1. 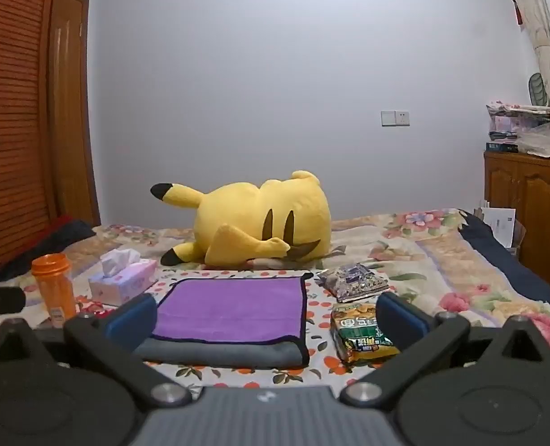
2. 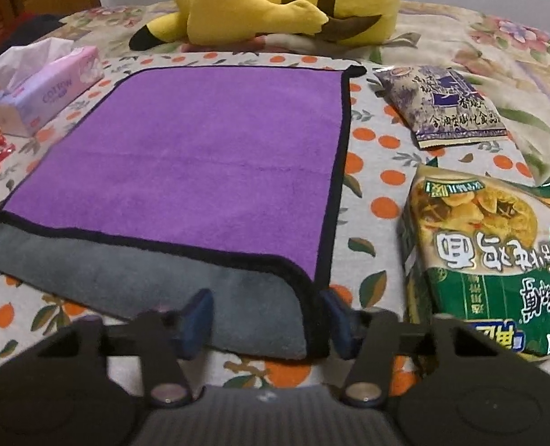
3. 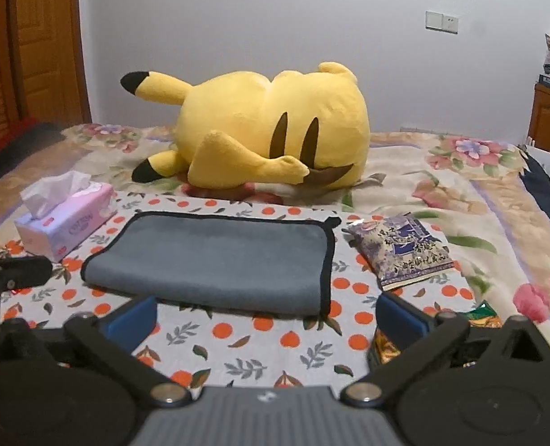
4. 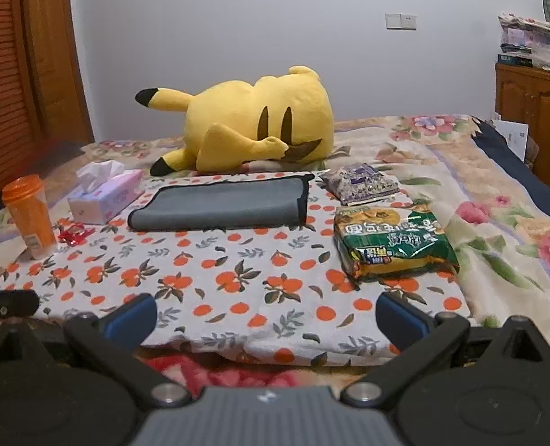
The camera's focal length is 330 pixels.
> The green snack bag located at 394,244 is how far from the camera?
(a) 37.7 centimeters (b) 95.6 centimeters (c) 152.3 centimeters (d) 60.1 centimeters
(a) 37.7 centimeters
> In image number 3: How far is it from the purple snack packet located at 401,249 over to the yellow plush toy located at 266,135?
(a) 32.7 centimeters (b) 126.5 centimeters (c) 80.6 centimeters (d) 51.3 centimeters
(a) 32.7 centimeters
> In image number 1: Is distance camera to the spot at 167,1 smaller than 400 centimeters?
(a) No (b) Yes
(b) Yes
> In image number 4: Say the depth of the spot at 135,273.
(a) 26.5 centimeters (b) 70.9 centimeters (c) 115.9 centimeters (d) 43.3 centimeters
(d) 43.3 centimeters
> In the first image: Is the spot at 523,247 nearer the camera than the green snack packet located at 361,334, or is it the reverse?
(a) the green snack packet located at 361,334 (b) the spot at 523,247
(a) the green snack packet located at 361,334
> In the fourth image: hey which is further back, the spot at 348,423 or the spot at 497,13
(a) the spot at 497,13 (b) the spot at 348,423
(a) the spot at 497,13
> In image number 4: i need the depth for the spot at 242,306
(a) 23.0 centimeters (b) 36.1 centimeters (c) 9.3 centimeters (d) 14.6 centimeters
(b) 36.1 centimeters
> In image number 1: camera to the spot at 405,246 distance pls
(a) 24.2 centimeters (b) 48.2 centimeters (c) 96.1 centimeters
(c) 96.1 centimeters
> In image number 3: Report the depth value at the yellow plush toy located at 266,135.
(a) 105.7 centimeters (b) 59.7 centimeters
(b) 59.7 centimeters
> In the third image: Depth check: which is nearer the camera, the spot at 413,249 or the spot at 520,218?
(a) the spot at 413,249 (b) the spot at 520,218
(a) the spot at 413,249
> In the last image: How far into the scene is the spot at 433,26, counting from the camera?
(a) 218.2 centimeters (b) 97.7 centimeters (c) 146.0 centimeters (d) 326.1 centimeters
(c) 146.0 centimeters
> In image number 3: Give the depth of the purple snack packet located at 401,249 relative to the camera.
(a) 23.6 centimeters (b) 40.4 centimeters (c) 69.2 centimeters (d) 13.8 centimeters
(b) 40.4 centimeters
